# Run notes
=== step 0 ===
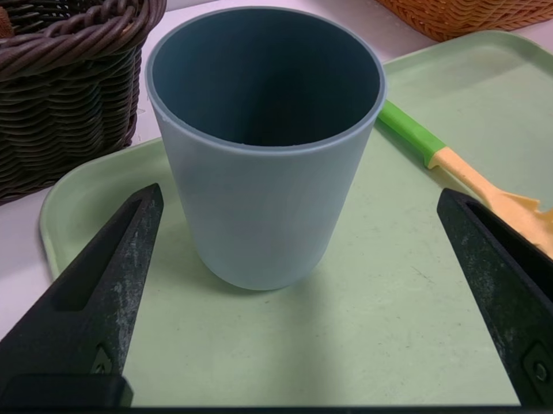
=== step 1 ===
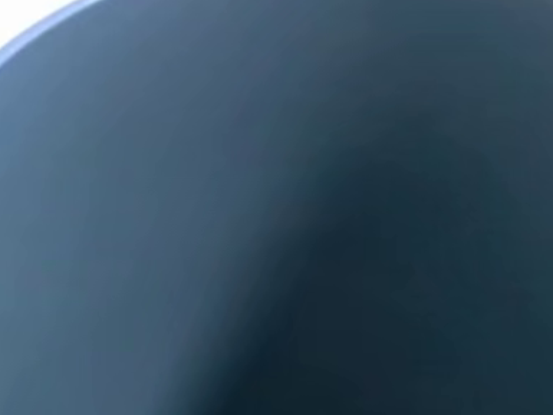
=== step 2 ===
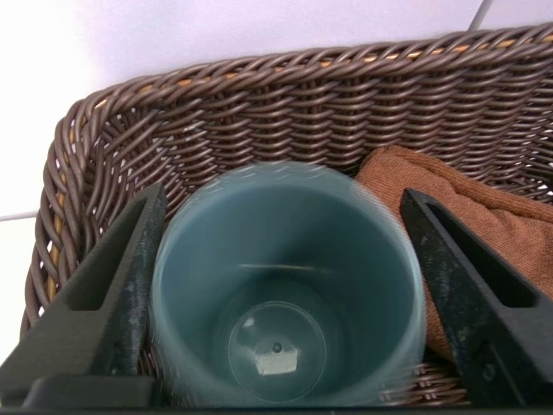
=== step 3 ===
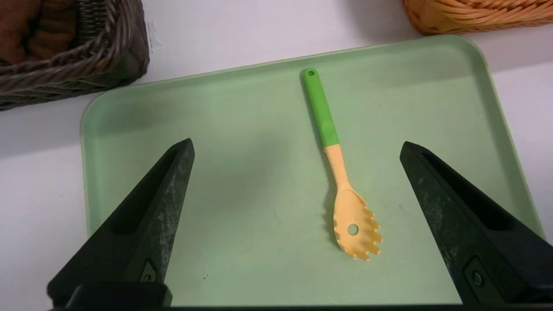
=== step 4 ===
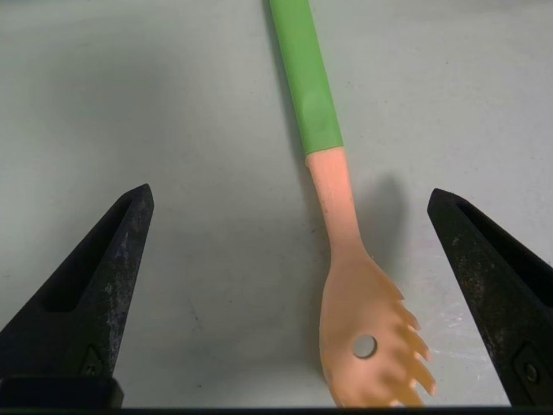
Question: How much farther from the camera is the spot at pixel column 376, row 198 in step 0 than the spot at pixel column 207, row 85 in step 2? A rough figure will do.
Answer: 6 centimeters.

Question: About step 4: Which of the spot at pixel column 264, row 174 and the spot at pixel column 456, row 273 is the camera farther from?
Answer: The spot at pixel column 264, row 174.

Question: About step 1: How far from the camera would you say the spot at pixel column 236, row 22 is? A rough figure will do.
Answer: 10 centimeters.

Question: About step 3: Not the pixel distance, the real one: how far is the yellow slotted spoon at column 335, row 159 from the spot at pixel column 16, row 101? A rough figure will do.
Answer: 28 centimeters.

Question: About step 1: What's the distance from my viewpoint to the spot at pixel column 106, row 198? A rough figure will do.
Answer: 11 centimeters.

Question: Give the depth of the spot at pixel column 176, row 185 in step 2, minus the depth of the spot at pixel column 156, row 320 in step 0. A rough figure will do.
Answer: 3 centimeters.

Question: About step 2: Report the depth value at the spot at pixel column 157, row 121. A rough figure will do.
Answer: 17 centimeters.

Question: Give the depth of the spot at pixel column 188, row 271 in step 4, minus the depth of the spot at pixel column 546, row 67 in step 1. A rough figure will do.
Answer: 5 centimeters.

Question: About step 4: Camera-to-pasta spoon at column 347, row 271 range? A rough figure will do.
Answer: 13 centimeters.

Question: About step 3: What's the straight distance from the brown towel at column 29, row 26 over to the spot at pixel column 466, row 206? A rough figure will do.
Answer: 31 centimeters.

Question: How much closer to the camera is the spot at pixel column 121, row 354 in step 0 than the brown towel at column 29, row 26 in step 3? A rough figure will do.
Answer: 13 centimeters.

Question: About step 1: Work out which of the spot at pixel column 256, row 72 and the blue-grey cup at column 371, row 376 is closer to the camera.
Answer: The spot at pixel column 256, row 72.

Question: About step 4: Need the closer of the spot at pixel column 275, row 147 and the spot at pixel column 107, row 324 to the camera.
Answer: The spot at pixel column 107, row 324.

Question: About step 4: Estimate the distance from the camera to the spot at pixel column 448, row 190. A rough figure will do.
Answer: 15 centimeters.

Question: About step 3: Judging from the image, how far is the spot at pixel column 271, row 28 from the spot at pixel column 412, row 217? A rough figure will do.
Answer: 23 centimeters.

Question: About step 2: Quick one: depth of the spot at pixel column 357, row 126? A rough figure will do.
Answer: 19 centimeters.

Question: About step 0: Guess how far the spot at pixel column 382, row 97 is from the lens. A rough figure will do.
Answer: 10 centimeters.

